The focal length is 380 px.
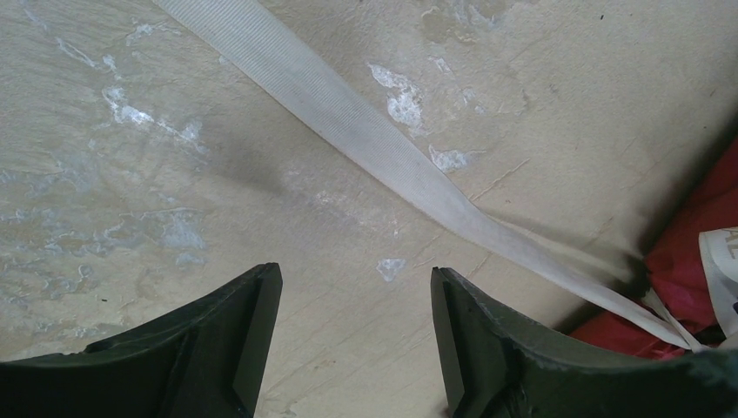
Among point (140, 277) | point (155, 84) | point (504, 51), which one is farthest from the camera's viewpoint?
point (140, 277)

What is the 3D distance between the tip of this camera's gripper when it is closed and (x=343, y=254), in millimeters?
58

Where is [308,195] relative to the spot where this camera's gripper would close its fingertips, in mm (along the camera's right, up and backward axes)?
(-24, 32, -34)

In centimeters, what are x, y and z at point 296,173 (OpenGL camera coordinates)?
(-3.6, 1.7, -17.5)

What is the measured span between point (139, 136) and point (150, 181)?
0.021 meters

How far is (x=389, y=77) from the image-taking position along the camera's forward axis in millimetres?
162

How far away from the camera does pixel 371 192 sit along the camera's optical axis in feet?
0.621

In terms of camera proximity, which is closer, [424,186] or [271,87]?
[271,87]

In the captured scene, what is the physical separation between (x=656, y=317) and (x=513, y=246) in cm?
9.9

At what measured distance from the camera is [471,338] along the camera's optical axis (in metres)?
0.091

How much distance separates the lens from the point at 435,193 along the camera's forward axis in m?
0.196

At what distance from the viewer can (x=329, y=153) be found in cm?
17.4

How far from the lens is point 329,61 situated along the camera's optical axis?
0.154 metres

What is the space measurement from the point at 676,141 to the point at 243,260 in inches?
9.87

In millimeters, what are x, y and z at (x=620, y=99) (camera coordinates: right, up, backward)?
(127, 57, -191)

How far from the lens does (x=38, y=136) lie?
14.5 centimetres

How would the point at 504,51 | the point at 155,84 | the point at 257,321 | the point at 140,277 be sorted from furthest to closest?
the point at 140,277, the point at 504,51, the point at 155,84, the point at 257,321

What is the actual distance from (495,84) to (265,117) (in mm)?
105

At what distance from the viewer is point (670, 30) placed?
177mm

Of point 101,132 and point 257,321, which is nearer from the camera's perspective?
point 257,321

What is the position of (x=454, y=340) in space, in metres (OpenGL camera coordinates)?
(0.023, -0.037, -0.107)

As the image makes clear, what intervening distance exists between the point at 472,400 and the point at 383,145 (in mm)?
117

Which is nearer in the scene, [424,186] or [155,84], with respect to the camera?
[155,84]

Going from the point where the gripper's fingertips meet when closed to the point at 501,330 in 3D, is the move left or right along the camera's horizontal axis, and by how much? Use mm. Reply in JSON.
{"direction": "right", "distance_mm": 35}

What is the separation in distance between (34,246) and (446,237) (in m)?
0.200

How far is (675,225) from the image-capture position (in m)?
0.226

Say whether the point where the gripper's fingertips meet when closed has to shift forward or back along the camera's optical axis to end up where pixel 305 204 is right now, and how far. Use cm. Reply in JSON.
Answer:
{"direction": "forward", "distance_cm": 3.7}
